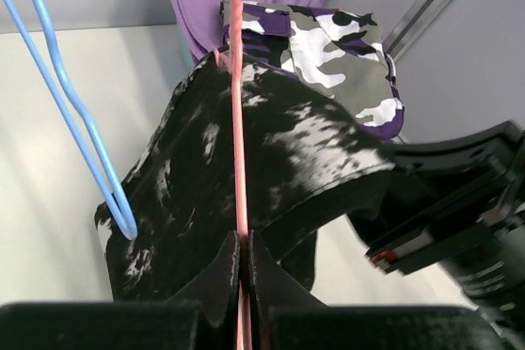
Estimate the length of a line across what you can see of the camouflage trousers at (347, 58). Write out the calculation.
True size ≈ 24.6 cm
Edge pixels: (261, 2), (396, 90)
Size in the image = √((396 - 261)² + (90 - 2)²) = 161 px
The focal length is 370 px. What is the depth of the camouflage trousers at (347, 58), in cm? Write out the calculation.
Depth = focal length × true size / size in the image = 370 × 24.6 / 161 = 56.5 cm
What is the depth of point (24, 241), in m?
0.413
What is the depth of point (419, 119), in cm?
71.7
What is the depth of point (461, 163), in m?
0.191
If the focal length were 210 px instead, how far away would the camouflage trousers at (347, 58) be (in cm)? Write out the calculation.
Depth = focal length × true size / size in the image = 210 × 24.6 / 161 = 32.1 cm
